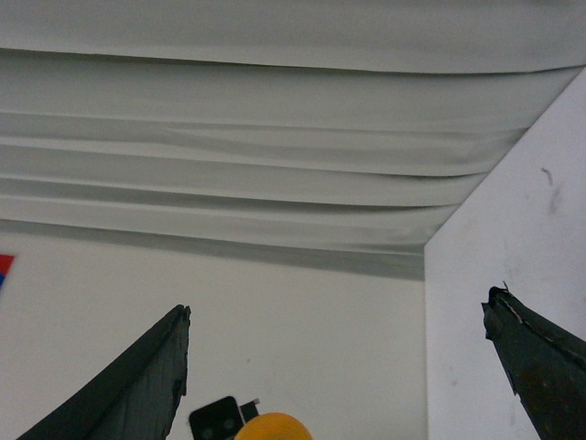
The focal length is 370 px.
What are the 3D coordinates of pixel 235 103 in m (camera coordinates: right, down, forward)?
(-0.071, -0.148, 0.444)

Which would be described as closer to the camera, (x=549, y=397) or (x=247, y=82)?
(x=549, y=397)

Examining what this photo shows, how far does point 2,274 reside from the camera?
0.91 metres

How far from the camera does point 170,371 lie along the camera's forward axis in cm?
8.6

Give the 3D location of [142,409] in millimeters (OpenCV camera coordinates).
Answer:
(-31, 38, 75)

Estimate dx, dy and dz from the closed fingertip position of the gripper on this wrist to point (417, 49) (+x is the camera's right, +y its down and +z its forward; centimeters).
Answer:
(11.7, -20.0, 26.6)

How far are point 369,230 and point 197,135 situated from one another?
0.47m

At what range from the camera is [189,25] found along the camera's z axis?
35.7 cm

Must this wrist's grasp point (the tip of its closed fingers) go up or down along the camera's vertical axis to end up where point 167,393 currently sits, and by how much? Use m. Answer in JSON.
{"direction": "down", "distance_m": 0.017}

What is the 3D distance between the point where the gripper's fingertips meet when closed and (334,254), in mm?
835

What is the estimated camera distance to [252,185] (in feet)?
2.12

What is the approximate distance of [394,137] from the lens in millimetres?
518

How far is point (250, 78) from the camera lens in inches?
16.47

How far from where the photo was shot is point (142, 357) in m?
0.08

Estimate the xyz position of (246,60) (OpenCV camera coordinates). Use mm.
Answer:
(-49, -173, 383)

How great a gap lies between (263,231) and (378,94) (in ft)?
1.60

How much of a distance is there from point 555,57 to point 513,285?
299mm

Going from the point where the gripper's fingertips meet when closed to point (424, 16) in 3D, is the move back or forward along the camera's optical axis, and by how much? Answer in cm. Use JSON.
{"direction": "forward", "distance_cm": 24.0}

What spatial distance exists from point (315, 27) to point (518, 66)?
0.744 feet

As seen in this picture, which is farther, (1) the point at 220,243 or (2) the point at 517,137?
(1) the point at 220,243

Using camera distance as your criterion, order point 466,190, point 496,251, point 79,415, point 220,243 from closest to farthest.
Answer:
point 79,415
point 496,251
point 466,190
point 220,243

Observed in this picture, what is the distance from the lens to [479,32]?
352mm

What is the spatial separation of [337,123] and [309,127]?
0.137 ft

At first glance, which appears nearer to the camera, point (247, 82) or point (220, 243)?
point (247, 82)

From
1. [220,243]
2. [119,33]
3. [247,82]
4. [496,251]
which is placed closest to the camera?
[119,33]

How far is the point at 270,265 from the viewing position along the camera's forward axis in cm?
91.3

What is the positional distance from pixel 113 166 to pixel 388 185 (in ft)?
1.55
